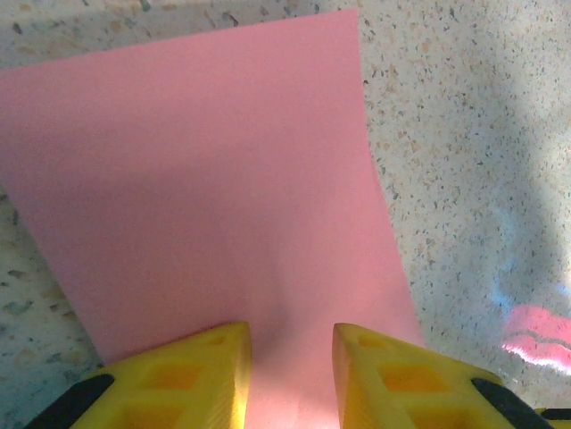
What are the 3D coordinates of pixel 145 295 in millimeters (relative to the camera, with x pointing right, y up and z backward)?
(-32, -19, -79)

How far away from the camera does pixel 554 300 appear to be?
22.7 cm

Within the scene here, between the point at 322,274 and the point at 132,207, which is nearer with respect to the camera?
the point at 132,207

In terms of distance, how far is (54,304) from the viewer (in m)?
0.070

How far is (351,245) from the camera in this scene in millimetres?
118

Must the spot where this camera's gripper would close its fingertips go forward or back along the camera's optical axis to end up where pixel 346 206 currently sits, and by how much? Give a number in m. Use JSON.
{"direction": "forward", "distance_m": 0.023}

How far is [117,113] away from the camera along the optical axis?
7.4cm

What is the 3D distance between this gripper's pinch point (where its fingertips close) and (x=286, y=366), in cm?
1.6

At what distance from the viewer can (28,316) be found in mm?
68

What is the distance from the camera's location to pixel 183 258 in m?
0.083

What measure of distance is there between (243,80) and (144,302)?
0.060 meters

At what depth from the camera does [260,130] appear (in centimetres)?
9.5

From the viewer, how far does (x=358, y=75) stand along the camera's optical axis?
0.118 meters

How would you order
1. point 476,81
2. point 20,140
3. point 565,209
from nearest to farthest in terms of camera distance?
point 20,140
point 476,81
point 565,209

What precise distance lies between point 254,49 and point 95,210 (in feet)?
0.191

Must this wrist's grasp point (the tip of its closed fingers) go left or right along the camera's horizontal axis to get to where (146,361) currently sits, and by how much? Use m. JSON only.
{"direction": "left", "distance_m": 0.029}

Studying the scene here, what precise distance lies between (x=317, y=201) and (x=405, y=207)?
0.045 metres

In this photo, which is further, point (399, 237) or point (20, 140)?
point (399, 237)

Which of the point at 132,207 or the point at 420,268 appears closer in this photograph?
the point at 132,207

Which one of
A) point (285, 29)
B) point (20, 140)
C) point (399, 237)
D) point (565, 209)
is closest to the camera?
point (20, 140)

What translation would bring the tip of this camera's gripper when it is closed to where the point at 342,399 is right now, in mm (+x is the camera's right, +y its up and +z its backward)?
(12, -8, 13)

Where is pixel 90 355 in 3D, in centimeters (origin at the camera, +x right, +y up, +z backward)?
(-4.2, -3.0, -7.4)

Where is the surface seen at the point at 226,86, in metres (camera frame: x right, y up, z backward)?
(-0.015, 0.032, -0.088)

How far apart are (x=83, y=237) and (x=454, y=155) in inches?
5.75

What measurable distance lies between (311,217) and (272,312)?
0.030 metres

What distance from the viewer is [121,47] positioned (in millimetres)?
76

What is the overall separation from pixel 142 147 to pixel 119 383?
0.048m
